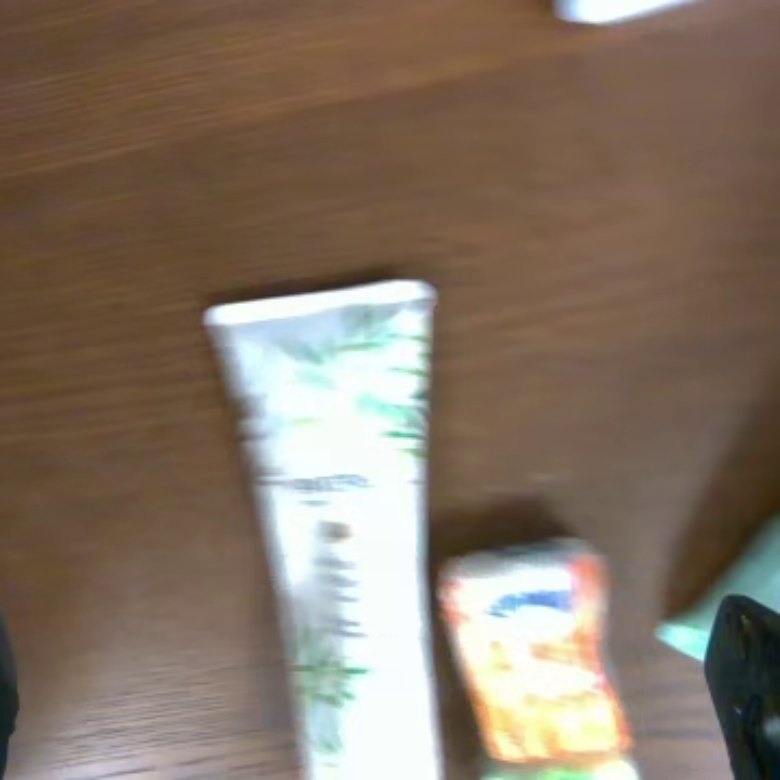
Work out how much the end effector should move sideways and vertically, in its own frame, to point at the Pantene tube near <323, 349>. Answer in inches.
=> Left: 1 in, down: 1 in
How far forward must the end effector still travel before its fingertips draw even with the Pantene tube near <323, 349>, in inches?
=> 6 in
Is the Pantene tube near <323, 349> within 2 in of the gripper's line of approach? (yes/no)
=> Yes
